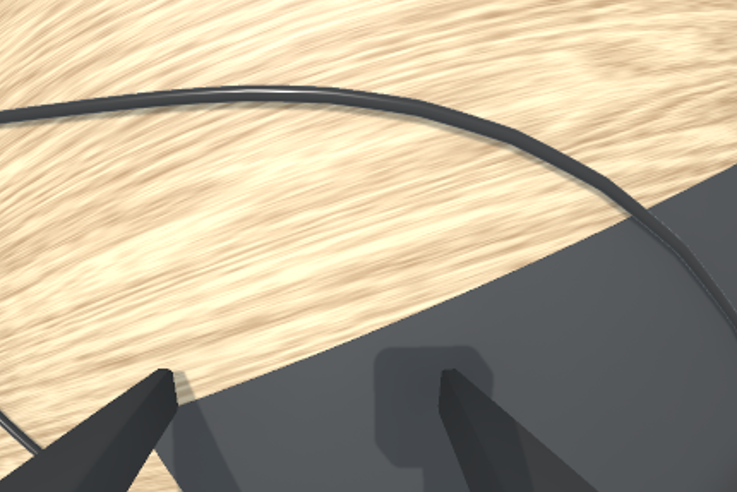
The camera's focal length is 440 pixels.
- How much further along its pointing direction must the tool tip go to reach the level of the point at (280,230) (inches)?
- 0.3 inches
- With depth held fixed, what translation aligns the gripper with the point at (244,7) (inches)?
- Left 0.7 inches, up 4.3 inches
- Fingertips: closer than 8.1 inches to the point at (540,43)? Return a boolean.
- True
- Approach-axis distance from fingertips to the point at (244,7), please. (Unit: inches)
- 0.4 inches
